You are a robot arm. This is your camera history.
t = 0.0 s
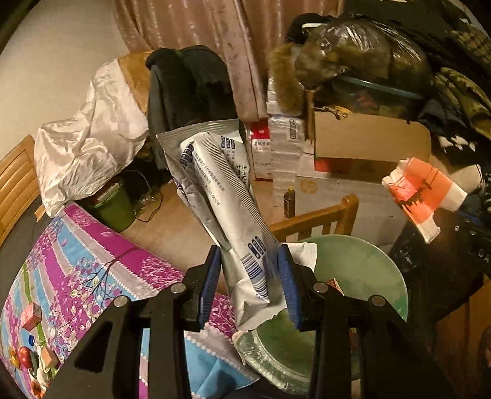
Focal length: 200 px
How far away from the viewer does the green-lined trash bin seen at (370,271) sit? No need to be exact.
29 centimetres
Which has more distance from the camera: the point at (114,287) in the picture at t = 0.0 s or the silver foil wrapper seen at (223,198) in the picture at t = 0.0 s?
the point at (114,287) in the picture at t = 0.0 s
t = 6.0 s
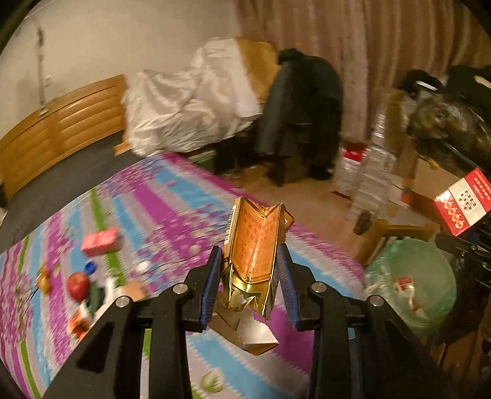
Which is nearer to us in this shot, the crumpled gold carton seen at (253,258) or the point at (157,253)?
the crumpled gold carton seen at (253,258)
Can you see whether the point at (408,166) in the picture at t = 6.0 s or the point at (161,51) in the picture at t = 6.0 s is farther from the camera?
the point at (161,51) in the picture at t = 6.0 s
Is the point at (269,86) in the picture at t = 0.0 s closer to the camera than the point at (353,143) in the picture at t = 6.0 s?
yes
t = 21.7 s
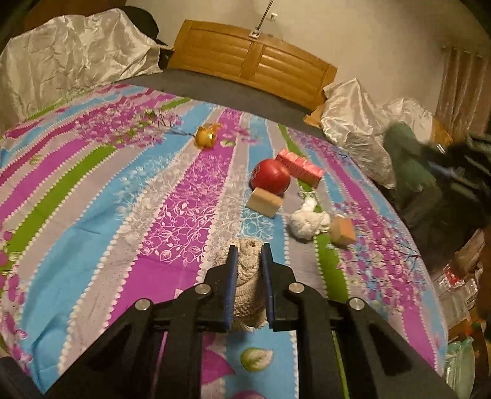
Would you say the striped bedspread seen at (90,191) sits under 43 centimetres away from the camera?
yes
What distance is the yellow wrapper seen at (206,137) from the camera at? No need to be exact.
45 centimetres
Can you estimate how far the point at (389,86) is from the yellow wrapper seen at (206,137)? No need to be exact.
210 centimetres
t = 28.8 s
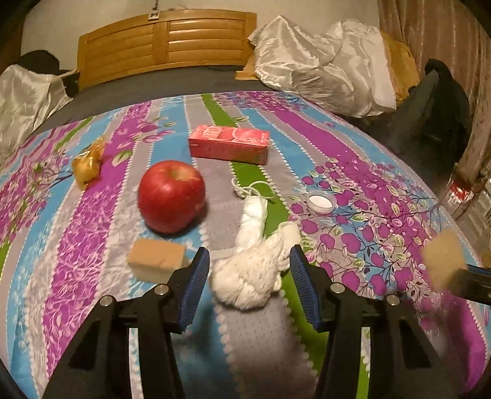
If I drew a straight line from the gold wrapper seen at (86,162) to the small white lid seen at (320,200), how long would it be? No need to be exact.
37 centimetres
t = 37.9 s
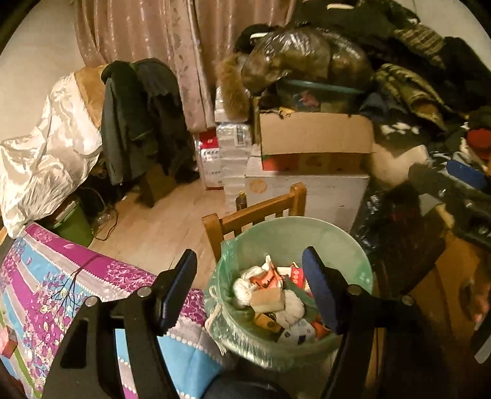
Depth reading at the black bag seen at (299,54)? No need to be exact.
41 centimetres
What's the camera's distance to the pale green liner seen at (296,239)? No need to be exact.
39 centimetres
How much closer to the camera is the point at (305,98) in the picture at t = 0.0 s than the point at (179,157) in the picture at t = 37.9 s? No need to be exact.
52 centimetres
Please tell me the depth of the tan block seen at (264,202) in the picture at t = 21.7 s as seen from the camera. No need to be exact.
32 centimetres
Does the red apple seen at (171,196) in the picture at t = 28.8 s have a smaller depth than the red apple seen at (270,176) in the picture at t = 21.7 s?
yes
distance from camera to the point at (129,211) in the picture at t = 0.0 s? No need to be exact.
125 centimetres
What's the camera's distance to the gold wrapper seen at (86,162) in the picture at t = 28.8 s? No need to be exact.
24 centimetres
